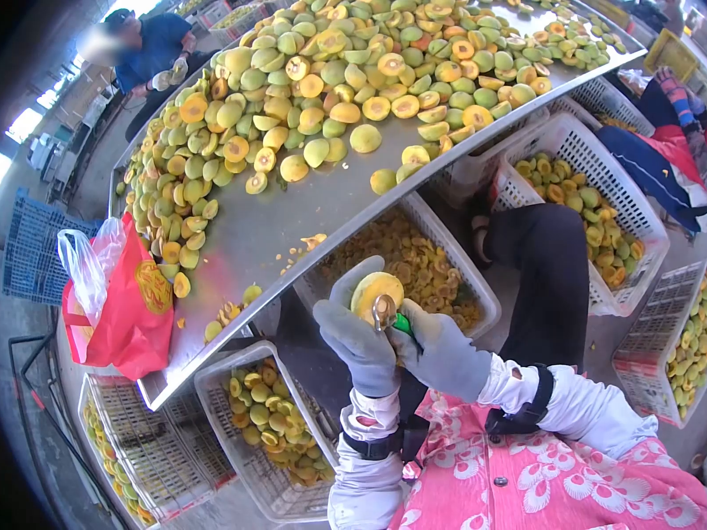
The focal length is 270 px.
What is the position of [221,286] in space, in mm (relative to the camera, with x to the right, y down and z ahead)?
(-291, 44, 548)

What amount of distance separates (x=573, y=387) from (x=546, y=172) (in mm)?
719

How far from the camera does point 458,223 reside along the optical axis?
87.2 cm

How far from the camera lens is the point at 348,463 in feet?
0.898

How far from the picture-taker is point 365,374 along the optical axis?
0.262 metres

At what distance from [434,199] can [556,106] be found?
1.924 feet

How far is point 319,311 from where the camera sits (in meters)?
0.224

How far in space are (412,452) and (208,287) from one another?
529 mm

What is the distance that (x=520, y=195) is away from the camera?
0.578m

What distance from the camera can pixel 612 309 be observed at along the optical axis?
42.8 centimetres

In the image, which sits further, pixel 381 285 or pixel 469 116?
pixel 469 116

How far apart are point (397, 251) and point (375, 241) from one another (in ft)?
0.315

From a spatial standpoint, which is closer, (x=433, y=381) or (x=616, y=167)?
(x=433, y=381)

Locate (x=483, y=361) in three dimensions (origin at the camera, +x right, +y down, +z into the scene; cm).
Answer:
(13.9, 10.5, 25.7)

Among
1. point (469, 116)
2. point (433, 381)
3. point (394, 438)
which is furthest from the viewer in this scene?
point (469, 116)

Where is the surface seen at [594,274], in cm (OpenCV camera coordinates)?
(54.3, 1.5, 43.8)

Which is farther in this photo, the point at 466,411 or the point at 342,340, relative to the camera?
the point at 466,411

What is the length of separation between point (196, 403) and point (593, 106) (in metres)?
2.101

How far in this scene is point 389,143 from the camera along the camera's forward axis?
20.57 inches

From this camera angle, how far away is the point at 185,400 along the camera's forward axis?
0.849 metres

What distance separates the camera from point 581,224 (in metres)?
0.307

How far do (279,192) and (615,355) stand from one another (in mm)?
1168

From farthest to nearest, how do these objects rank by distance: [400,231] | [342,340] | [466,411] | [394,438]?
[400,231], [466,411], [394,438], [342,340]
